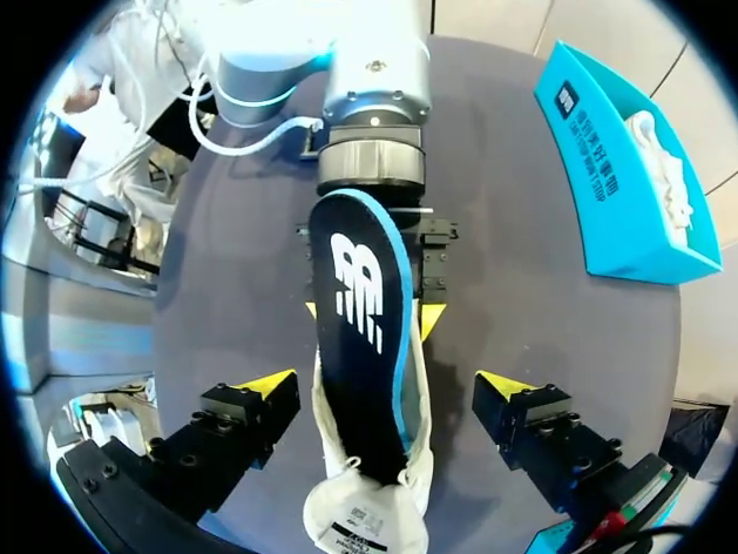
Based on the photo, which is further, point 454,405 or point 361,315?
point 454,405

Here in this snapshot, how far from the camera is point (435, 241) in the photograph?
0.624 feet

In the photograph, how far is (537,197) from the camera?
0.833 feet

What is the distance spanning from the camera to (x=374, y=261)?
0.106 metres

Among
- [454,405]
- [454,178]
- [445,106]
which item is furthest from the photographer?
[445,106]

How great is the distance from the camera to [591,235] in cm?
21.4

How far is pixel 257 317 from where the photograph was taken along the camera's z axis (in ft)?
0.881

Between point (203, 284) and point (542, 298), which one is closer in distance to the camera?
point (542, 298)

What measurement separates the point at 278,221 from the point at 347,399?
232 millimetres

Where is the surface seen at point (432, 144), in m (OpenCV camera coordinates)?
(0.081, -0.176, 0.287)

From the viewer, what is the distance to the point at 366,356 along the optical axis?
0.410ft

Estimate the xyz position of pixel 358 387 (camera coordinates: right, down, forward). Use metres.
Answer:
(-0.007, 0.064, 0.133)

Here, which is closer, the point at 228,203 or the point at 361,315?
the point at 361,315

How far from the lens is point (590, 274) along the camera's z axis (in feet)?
0.726

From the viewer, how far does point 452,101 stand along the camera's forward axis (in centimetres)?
30.3

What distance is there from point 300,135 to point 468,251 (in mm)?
291

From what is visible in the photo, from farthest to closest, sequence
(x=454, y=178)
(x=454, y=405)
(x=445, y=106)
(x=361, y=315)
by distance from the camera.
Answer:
1. (x=445, y=106)
2. (x=454, y=178)
3. (x=454, y=405)
4. (x=361, y=315)

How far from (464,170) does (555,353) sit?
249 millimetres

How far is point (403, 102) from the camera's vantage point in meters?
0.158

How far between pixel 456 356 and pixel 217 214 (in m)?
0.371

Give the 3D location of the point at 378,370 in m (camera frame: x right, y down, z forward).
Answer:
(0.004, 0.048, 0.122)

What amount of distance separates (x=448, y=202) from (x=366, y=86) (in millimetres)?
165

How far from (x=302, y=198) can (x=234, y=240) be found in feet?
0.356
